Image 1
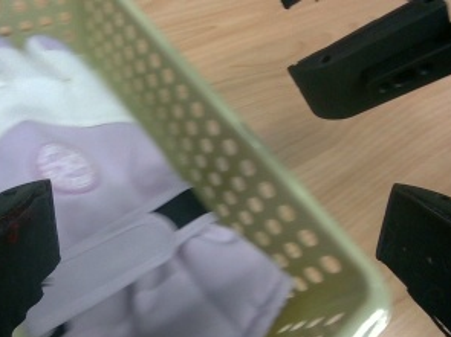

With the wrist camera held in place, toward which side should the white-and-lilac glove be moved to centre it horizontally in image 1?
Right
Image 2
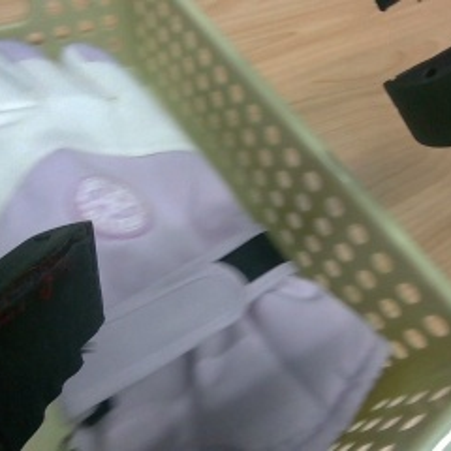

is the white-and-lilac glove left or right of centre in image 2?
Left
